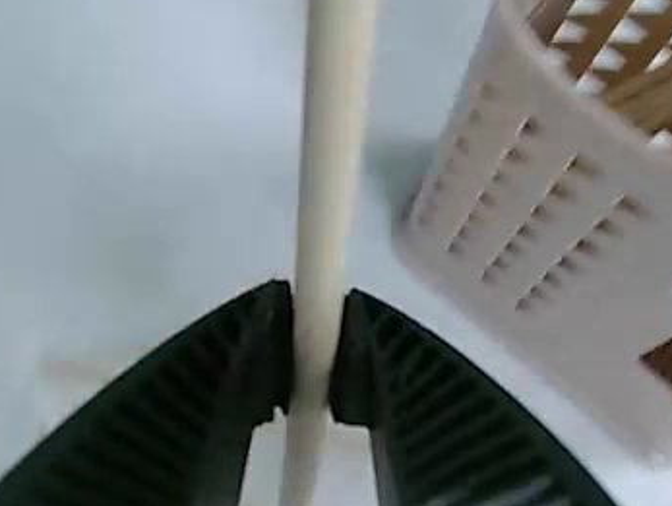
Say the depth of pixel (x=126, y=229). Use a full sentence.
From where the picture was taken, pixel (x=126, y=229) is about 35.9 centimeters away.
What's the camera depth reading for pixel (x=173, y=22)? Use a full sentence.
In this image, the depth of pixel (x=173, y=22) is roughly 40.4 centimeters.
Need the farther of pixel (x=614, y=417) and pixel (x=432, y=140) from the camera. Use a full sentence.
From the camera's viewpoint, the farther of pixel (x=614, y=417) and pixel (x=432, y=140) is pixel (x=432, y=140).
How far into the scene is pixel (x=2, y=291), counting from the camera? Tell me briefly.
The photo places pixel (x=2, y=291) at a depth of 34.5 centimeters.
